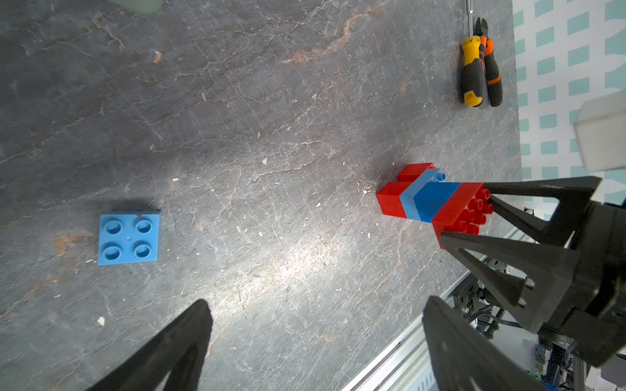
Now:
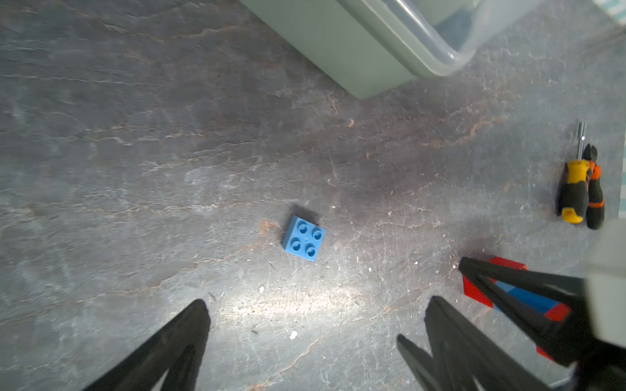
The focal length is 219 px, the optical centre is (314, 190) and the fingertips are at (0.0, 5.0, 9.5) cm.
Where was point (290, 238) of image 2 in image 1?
[100, 246]
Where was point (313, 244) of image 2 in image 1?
[144, 240]
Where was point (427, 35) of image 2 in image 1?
out of view
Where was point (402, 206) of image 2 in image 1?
[279, 147]
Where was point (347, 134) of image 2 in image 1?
[156, 75]
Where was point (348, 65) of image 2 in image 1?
out of view
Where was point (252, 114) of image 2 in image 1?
out of view
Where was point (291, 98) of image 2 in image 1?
[16, 37]
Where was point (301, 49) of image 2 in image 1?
out of view
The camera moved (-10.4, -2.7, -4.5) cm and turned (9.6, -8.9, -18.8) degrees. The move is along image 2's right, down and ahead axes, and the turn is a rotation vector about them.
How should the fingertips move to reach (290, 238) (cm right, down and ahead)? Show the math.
In image 1: (100, 246)
Lens distortion: small
Without the rotation = (100, 246) rotated by (-9.6, 8.9, 18.8) degrees = (142, 215)
Disparity in x = 142 - 290 = -148 px
Pixels from centre = 142 - 314 = -172 px
Depth = (focal length * move right - pixels from centre * move ahead) / disparity = (219 * (-10.4) - (-172) * (-4.5)) / (-148) = (-2277.6 - 774) / (-148) = -3051.6 / (-148) = 20.6 cm
Right of the camera ~ -2.2 cm
Down from the camera ~ 4.3 cm
From the fingertips = (right, down, depth) - fingertips = (-2.2, 4.3, 20.6) - (0.0, 5.0, 9.5) = (-2.2, -0.7, 11.1) cm
Is that point where the fingertips would close? no
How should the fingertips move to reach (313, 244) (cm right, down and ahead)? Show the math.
In image 1: (144, 240)
Lens distortion: small
Without the rotation = (144, 240) rotated by (-9.6, 8.9, 18.8) degrees = (177, 223)
Disparity in x = 177 - 313 = -136 px
Pixels from centre = 177 - 314 = -137 px
Depth = (focal length * move right - pixels from centre * move ahead) / disparity = (219 * (-10.4) - (-137) * (-4.5)) / (-136) = (-2277.6 - 616.5) / (-136) = -2894.1 / (-136) = 21.3 cm
Right of the camera ~ -0.1 cm
Down from the camera ~ 5.0 cm
From the fingertips = (right, down, depth) - fingertips = (-0.1, 5.0, 21.3) - (0.0, 5.0, 9.5) = (-0.1, 0.0, 11.8) cm
Is that point where the fingertips would close? no
